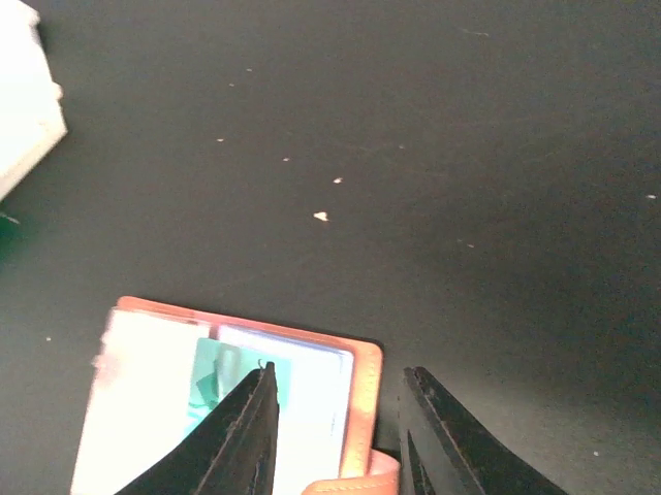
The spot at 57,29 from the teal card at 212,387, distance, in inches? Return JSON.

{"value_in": 12.5}

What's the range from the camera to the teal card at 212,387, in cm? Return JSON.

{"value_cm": 18.5}

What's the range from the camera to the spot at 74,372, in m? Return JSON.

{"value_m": 0.247}

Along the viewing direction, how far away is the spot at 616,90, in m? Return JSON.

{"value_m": 0.142}

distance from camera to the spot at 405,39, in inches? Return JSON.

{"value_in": 7.1}

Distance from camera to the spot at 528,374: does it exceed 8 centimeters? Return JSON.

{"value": true}

